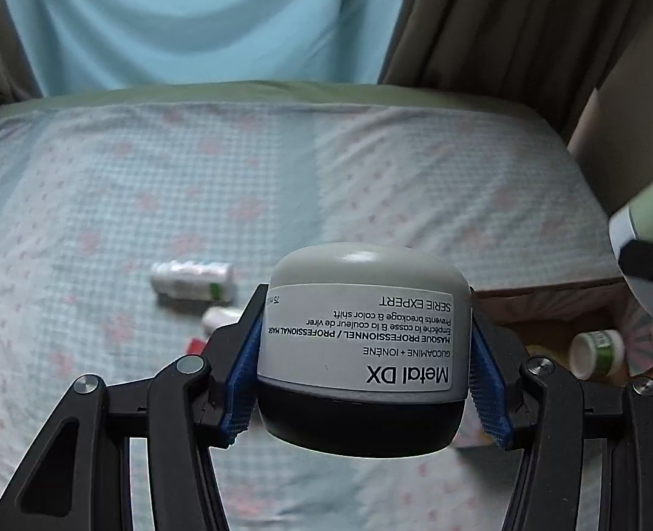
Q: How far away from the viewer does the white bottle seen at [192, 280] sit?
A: 45.8 cm
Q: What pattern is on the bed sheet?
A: checks with pink flowers
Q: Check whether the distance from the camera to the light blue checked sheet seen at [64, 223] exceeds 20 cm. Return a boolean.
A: true
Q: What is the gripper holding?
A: a Metal DX bottle with a dark lid
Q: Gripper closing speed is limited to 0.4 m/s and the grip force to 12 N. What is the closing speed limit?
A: 0.4 m/s
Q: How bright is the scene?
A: fairly dim, brighter at the window
